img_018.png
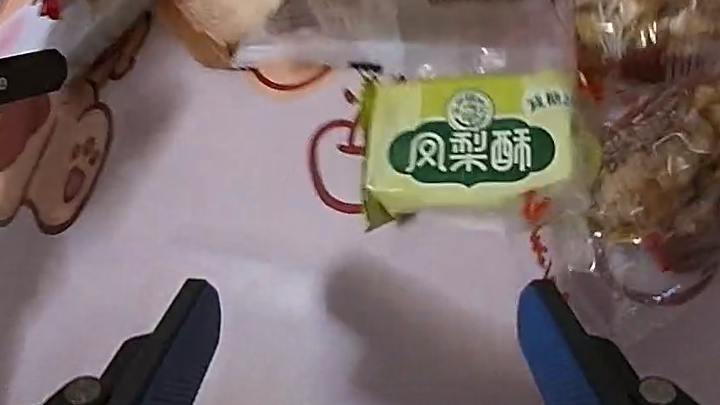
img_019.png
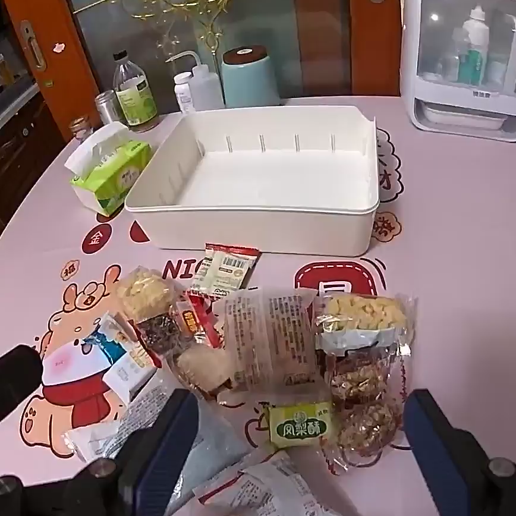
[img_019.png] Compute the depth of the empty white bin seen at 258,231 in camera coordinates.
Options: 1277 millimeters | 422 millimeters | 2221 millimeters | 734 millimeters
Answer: 422 millimeters
